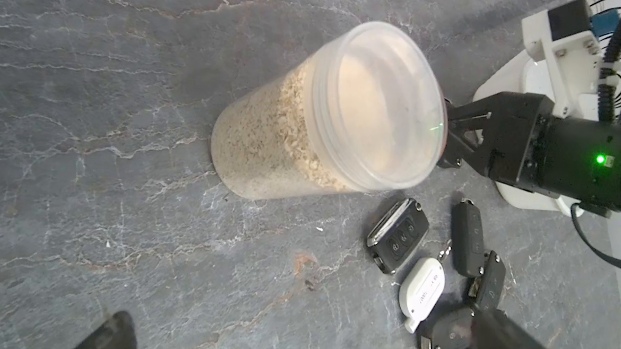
If I tell someone to run a cable straight from the camera to one object, which needs more cable, the frosted cup at pixel [337, 128] or the black car key at pixel [394, 238]?
Answer:
The black car key.
During a right-to-left gripper sweep in the camera's view, is the black car key at pixel [394, 238] reached after or before the gripper's present spot?
Answer:
Before.
Going from the top of the image toward the bottom, which do you get to later: the frosted cup at pixel [337, 128] or the black car key at pixel [394, 238]?
Answer:
The black car key.
Would it be a mistake to say the black car key at pixel [394, 238] is farther from the camera than the frosted cup at pixel [337, 128]?
Answer:
No.
